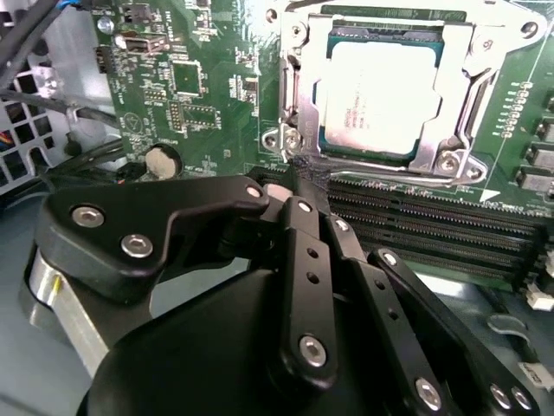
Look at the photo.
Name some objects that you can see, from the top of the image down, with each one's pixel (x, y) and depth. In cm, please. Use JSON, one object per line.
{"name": "black cable", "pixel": [39, 28], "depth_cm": 13.9}
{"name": "metal CPU socket bracket", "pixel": [476, 48], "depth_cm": 12.1}
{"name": "green motherboard", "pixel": [199, 79], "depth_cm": 16.9}
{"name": "black cable", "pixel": [59, 106], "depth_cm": 22.2}
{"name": "black cable", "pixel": [42, 176], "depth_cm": 22.7}

